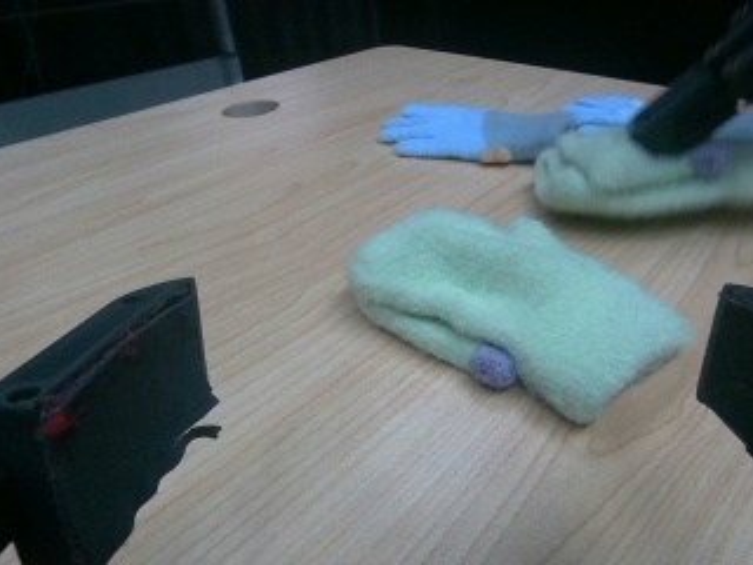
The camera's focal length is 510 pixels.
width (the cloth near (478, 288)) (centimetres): 10.6
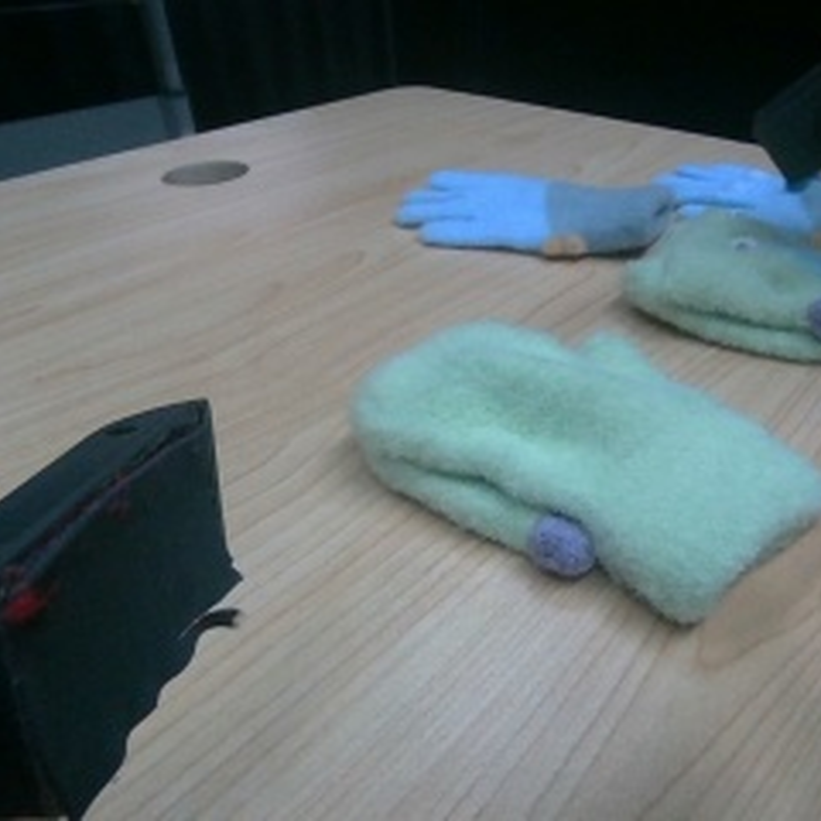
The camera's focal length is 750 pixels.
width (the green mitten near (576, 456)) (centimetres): 10.4
